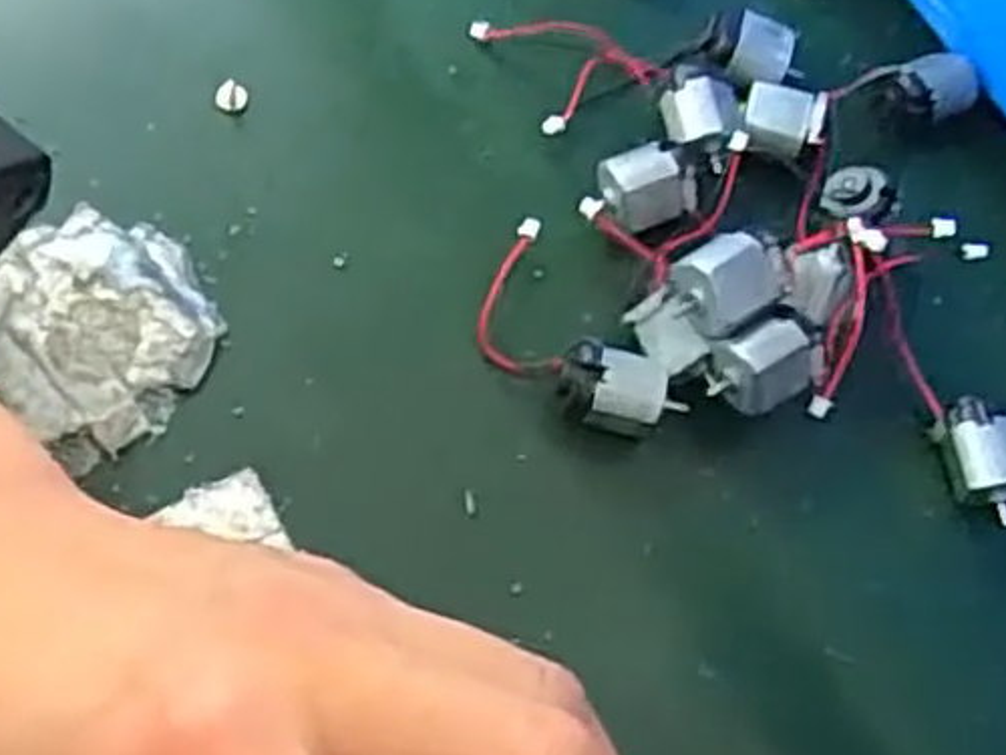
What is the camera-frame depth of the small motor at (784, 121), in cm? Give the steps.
Edge pixels: (742, 121), (826, 121)
Real size across the line of sight ≈ 2.2 cm
Size in pixels = 826 − 742 = 84 px
Focal length ≈ 1320 px
Distance = focal length × real size / size in pixels = 1320 × 2.2 / 84 = 34.6 cm
